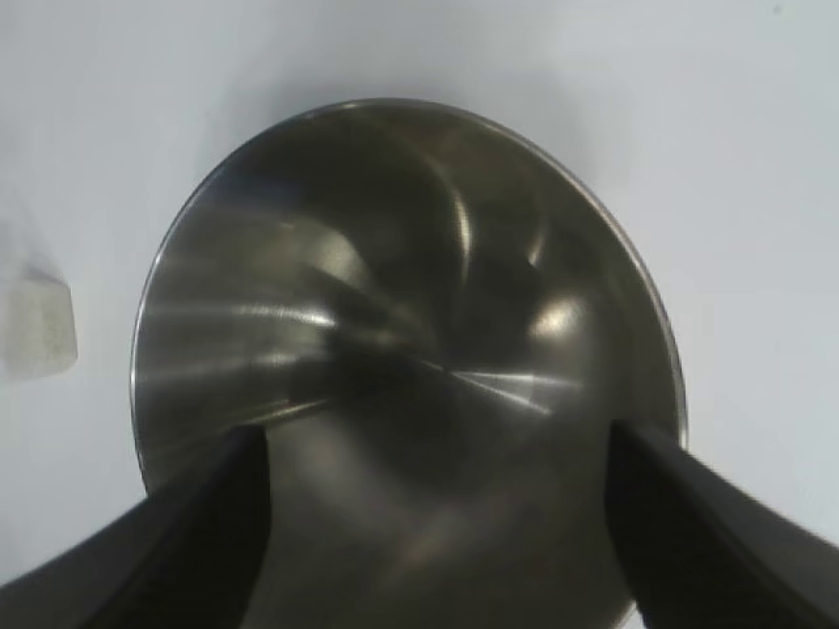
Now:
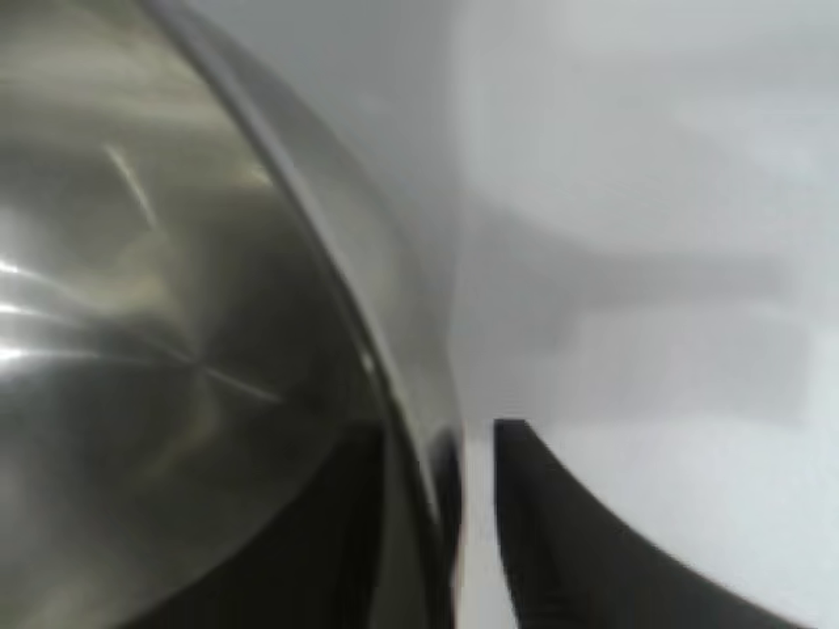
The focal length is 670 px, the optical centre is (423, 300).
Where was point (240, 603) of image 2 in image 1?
on the gripper
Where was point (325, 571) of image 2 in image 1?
on the gripper
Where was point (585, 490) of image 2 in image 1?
on the gripper
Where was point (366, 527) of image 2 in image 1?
on the gripper
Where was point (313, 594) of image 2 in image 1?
on the gripper
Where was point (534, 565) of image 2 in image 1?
on the gripper
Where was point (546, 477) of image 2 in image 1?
on the gripper
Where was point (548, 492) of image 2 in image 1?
on the gripper
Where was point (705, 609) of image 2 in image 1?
on the gripper
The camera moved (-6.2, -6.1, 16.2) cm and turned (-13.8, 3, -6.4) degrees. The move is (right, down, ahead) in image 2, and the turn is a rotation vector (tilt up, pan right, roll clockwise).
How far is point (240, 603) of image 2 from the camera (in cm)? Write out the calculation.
Match in image 1: it moves with the camera, so can't triangulate
Estimated depth ≈ 6.7 cm
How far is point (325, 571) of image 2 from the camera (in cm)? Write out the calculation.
Match in image 1: it moves with the camera, so can't triangulate
Estimated depth ≈ 7.4 cm
